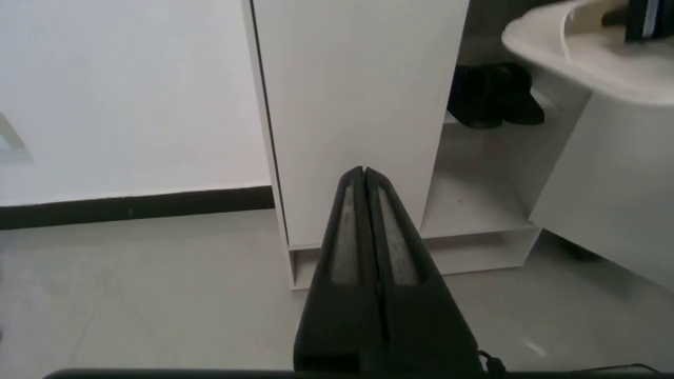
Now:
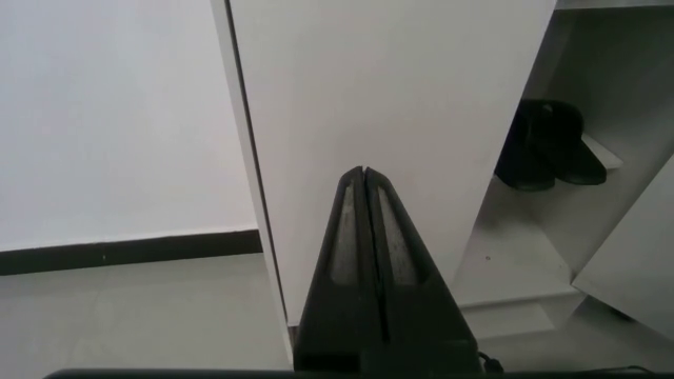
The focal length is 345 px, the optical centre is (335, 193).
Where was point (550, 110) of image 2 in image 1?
[506, 71]
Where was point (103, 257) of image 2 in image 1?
[130, 211]
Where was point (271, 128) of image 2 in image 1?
[280, 62]
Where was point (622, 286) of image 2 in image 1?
[563, 213]
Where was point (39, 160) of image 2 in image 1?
[82, 120]
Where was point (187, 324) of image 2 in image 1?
[204, 263]
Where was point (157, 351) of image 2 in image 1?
[179, 283]
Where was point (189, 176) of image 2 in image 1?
[205, 135]
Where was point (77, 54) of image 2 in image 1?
[119, 26]
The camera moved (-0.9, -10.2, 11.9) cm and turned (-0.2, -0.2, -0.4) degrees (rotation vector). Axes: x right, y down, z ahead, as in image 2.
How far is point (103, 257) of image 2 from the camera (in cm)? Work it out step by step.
Match in image 1: (130, 211)
Lens distortion: small
Without the rotation = (130, 211) rotated by (0.2, 0.2, 0.4) degrees = (132, 208)
Parallax in y = 208 - 257 = -49 px
Pixels from centre = 208 - 193 = 15 px
Depth = (focal length * move down - pixels from centre * move ahead) / parallax = (345 * (-10.2) - 15 * 11.9) / (-49) = (-3519 - 178.5) / (-49) = -3697.5 / (-49) = 75.5 cm
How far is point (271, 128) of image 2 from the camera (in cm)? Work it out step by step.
Match in image 1: (280, 62)
Lens distortion: small
Without the rotation = (280, 62) rotated by (0.2, 0.2, 0.4) degrees = (282, 60)
Parallax in y = 60 - 128 = -68 px
Pixels from centre = 60 - 193 = -133 px
Depth = (focal length * move down - pixels from centre * move ahead) / parallax = (345 * (-10.2) - (-133) * 11.9) / (-68) = (-3519 - (-1582.7)) / (-68) = -1936.3 / (-68) = 28.5 cm
